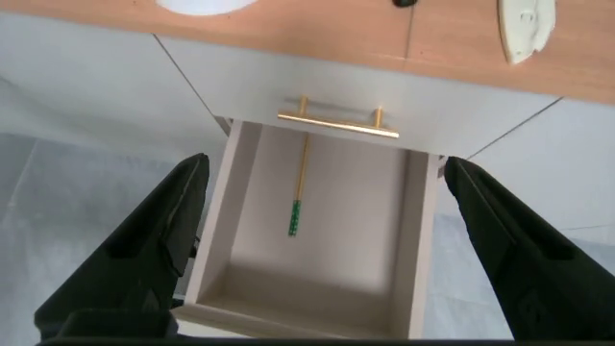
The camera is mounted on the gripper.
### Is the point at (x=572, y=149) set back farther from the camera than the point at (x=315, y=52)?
Yep.

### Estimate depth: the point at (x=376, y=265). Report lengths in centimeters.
About 61.6 centimetres from the camera.

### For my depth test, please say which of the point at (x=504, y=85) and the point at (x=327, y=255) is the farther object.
The point at (x=327, y=255), it's more distant.

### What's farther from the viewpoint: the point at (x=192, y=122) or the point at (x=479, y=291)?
The point at (x=479, y=291) is deeper.

